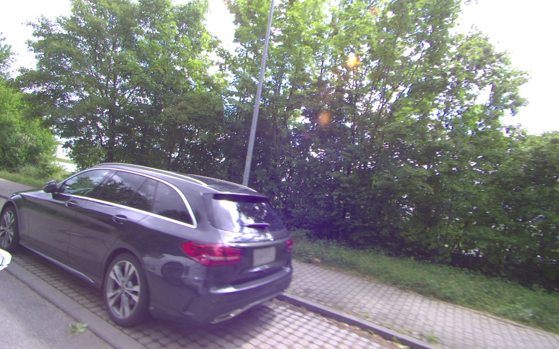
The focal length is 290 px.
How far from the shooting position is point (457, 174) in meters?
7.31

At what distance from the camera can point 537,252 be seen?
21.9 ft

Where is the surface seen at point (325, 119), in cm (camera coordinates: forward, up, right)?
(827, 173, 128)

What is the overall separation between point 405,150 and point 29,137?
19.0m

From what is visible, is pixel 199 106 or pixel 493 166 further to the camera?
pixel 199 106

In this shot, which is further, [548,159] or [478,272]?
[478,272]

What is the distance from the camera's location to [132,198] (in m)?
2.99

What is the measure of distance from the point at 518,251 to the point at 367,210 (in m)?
3.13

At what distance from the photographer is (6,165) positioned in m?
15.1

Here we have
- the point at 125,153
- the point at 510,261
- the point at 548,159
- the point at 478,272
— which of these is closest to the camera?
the point at 548,159

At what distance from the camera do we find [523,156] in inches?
248

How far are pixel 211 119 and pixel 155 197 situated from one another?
5.87m

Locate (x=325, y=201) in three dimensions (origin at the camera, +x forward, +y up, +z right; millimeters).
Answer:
(7963, -510, 1251)

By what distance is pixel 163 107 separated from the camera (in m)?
10.6

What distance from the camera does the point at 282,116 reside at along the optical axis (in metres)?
8.92

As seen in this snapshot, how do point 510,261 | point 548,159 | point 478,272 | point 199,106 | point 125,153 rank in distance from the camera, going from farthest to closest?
point 125,153 → point 199,106 → point 478,272 → point 510,261 → point 548,159

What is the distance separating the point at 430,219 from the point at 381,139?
250 centimetres

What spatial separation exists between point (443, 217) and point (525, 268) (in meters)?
2.29

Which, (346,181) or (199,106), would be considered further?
(199,106)

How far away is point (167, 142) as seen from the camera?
10117 mm

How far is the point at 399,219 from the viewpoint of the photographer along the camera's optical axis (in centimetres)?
685

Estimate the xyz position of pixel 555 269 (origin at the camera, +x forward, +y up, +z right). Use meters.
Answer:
(6.18, -1.81, 5.92)

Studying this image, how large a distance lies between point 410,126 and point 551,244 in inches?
147
